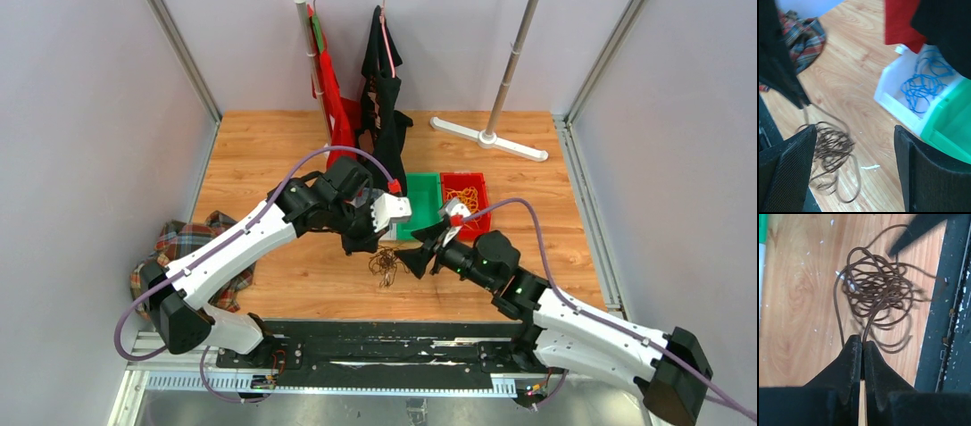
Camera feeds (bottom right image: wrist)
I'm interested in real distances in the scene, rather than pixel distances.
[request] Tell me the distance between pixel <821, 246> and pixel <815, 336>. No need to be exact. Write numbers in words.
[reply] Four inches.
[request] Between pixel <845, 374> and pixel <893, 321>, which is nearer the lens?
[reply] Pixel <845, 374>.
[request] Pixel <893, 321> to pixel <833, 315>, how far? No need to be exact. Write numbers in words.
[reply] Three inches.
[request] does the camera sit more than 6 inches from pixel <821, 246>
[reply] Yes.
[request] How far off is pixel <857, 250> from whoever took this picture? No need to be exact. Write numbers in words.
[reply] Thirteen inches.
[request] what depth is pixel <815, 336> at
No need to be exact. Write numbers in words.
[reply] Fourteen inches.
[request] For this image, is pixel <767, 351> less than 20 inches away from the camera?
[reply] Yes.
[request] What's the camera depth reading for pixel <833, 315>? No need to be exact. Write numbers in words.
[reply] Thirteen inches.
